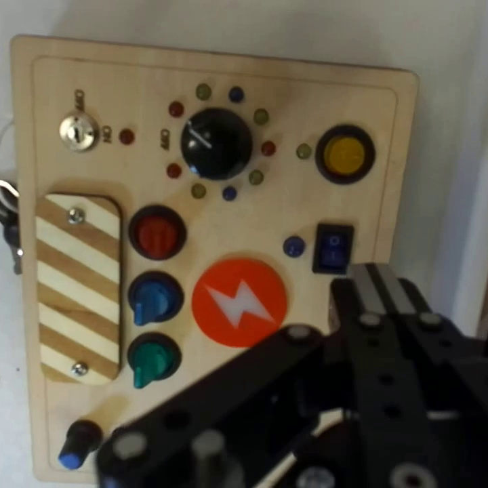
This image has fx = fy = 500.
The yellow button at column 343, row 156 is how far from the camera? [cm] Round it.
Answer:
19 cm
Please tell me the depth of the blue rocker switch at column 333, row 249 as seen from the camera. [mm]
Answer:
201 mm
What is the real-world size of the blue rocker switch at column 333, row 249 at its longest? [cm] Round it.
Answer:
2 cm
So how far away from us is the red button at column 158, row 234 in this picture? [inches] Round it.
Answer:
8 in
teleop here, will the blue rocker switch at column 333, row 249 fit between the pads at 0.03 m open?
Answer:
yes
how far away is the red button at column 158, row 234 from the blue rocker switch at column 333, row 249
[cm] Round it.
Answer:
7 cm
